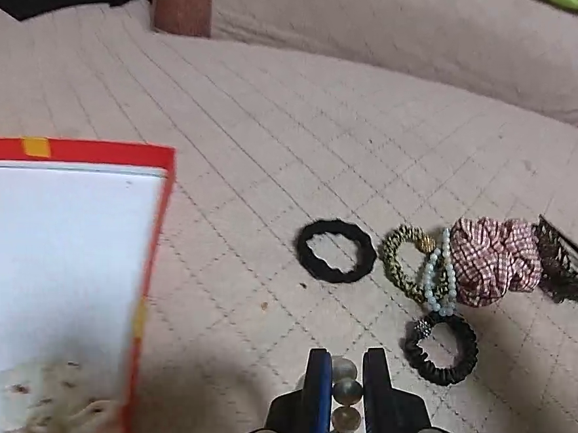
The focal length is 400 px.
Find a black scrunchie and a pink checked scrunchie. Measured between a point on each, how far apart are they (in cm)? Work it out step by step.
Black scrunchie: pixel (324, 272), depth ~ 27.6 cm
Pink checked scrunchie: pixel (495, 254), depth ~ 29.5 cm
Offset across the image ~ 13.0 cm
Depth offset = 29.5 - 27.6 = 1.9 cm
Total distance = sqrt(offset across the image**2 + depth offset**2) = sqrt(13.0**2 + 1.9**2) = 13.1 cm
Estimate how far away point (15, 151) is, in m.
0.235
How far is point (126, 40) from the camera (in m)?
0.402
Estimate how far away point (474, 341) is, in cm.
27.5
